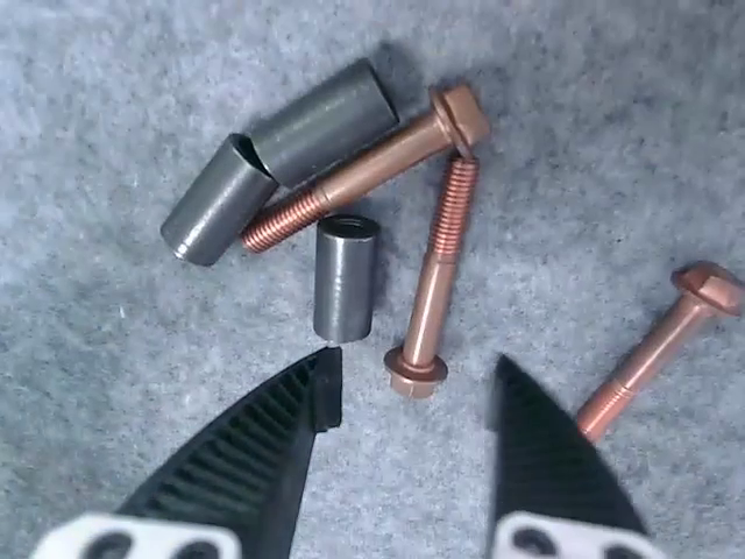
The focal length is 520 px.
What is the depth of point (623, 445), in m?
0.194
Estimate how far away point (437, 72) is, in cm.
13.6
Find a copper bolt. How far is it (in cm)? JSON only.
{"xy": [456, 122], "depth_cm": 12.6}
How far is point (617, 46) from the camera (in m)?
0.133
